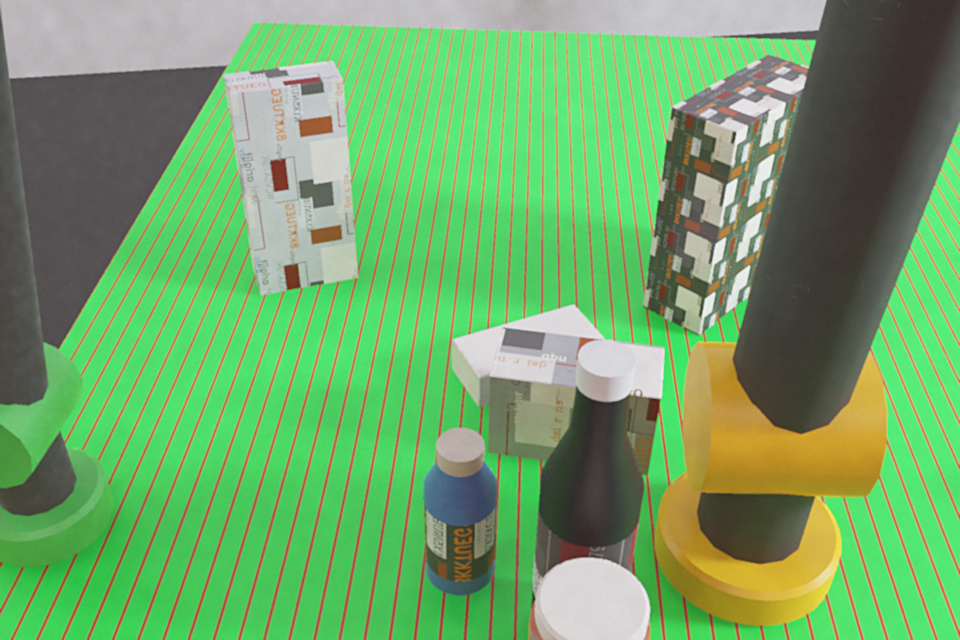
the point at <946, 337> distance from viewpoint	91.2 centimetres
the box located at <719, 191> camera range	82.0 centimetres
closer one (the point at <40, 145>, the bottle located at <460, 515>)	The bottle located at <460, 515>
